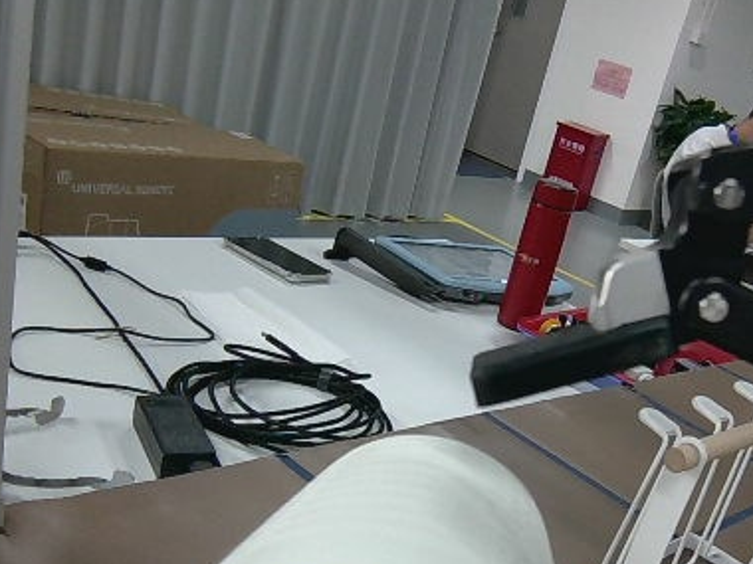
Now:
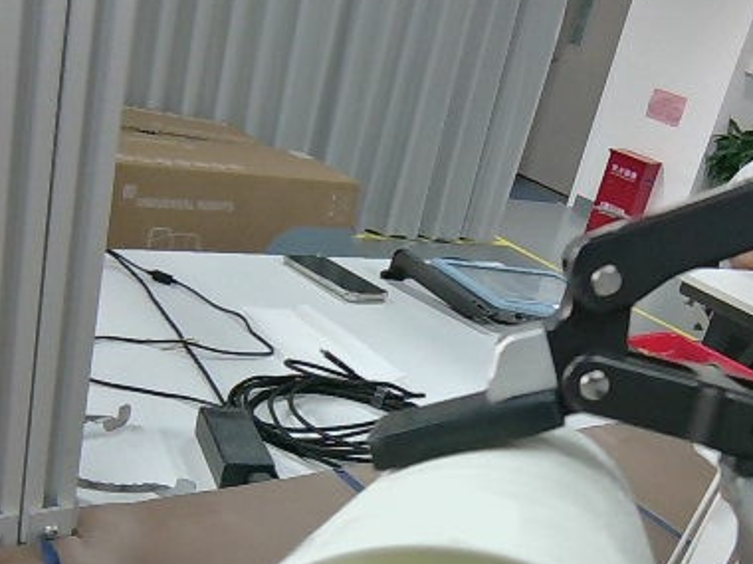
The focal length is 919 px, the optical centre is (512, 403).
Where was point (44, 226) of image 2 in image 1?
out of view
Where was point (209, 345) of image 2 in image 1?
[146, 332]
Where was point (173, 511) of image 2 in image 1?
[107, 505]
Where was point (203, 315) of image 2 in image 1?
[139, 302]
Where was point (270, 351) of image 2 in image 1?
[210, 336]
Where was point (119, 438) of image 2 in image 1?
[52, 431]
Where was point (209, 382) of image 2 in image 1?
[146, 370]
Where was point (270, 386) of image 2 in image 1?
[211, 372]
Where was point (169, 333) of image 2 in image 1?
[104, 321]
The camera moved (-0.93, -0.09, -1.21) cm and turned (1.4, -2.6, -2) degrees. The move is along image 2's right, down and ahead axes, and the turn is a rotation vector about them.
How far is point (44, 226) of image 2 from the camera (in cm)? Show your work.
Match in image 1: out of view, so can't triangulate
Depth ~ 45.5 cm
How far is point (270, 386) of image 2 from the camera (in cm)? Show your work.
Match in image 1: (211, 372)
Lens distortion: small
With the camera's turn undone = (211, 372) rotated by (-1.4, 2.6, 2) degrees = (258, 385)
Disparity in x = 258 - 270 = -12 px
Pixels from centre = 258 - 512 = -254 px
Depth = (focal length * move right - pixels from centre * move ahead) / disparity = (919 * (-0.93) - (-254) * (-1.21)) / (-12) = (-854.67 - 307.34) / (-12) = -1162.01 / (-12) = 96.8 cm
